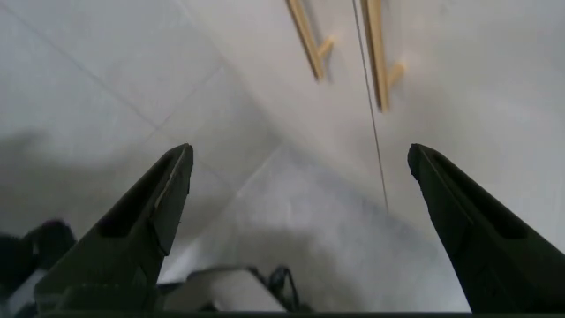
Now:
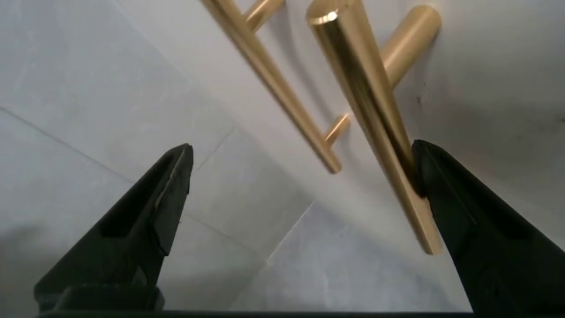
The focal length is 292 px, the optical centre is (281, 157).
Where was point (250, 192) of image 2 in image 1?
[229, 127]
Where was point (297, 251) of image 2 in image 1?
[266, 185]
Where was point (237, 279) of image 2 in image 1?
[210, 207]
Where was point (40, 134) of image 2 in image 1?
[49, 45]
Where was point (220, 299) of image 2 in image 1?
[195, 224]
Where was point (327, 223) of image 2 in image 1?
[293, 162]
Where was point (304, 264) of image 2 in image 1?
[271, 196]
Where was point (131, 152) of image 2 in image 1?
[129, 74]
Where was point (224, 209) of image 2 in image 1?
[206, 140]
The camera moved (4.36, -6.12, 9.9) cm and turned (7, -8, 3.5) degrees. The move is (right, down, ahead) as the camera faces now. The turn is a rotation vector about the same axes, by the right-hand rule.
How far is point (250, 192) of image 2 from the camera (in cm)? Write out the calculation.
Same point in image 1: (229, 127)
Lens distortion: small
Corrected for the turn = (229, 127) rotated by (-7, 8, -3.5) degrees = (270, 165)
Parallax in y = 165 - 192 = -27 px
Pixels from centre = 165 - 157 = 8 px
Depth = (focal length · move down - pixels from centre · move ahead) / parallax = (292 · (-6.12) - 8 · 9.9) / (-27) = (-1787.04 - 79.2) / (-27) = -1866.24 / (-27) = 69.1 cm
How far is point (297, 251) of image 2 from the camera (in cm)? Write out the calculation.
Same point in image 1: (266, 185)
Lens distortion: small
Corrected for the turn = (266, 185) rotated by (-7, 8, -3.5) degrees = (310, 221)
Parallax in y = 221 - 251 = -30 px
Pixels from centre = 221 - 157 = 64 px
Depth = (focal length · move down - pixels from centre · move ahead) / parallax = (292 · (-6.12) - 64 · 9.9) / (-30) = (-1787.04 - 633.6) / (-30) = -2420.64 / (-30) = 80.7 cm
